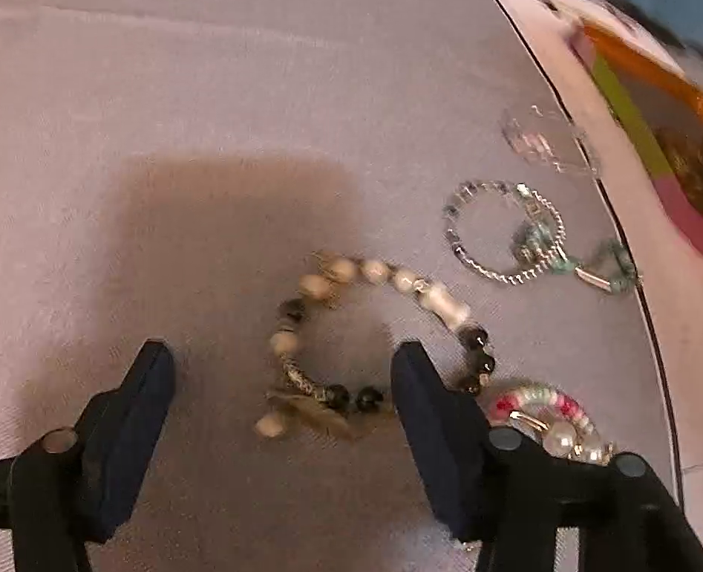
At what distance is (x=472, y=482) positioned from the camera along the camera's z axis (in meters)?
0.074

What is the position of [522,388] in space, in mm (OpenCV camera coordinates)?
(60, 37, 150)

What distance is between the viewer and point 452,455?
0.080 meters

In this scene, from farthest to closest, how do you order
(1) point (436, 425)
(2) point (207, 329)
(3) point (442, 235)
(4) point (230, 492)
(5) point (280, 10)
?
(5) point (280, 10) > (3) point (442, 235) > (2) point (207, 329) > (4) point (230, 492) > (1) point (436, 425)

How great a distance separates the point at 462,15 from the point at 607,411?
0.989 ft

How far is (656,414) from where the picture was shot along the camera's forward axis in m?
0.162

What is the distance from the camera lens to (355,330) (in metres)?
0.150

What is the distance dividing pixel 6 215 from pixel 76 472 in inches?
4.77

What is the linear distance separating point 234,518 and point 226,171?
0.126m

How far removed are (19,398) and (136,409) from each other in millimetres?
58

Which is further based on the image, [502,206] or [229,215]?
[502,206]

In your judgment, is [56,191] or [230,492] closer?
[230,492]

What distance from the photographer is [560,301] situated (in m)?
0.179

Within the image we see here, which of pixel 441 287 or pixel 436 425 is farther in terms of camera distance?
pixel 441 287

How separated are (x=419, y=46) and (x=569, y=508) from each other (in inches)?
10.59

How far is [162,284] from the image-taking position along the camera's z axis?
140mm

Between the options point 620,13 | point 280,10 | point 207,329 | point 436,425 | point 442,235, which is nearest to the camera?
point 436,425

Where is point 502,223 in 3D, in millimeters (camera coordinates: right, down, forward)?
(67, -26, 193)

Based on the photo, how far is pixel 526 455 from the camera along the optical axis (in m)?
0.078

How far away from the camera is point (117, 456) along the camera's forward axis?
0.073 metres

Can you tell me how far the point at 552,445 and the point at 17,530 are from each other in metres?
0.149

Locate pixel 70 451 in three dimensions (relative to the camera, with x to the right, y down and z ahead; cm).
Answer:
(-5.0, 3.2, 6.8)

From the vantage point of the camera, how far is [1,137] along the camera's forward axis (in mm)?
151
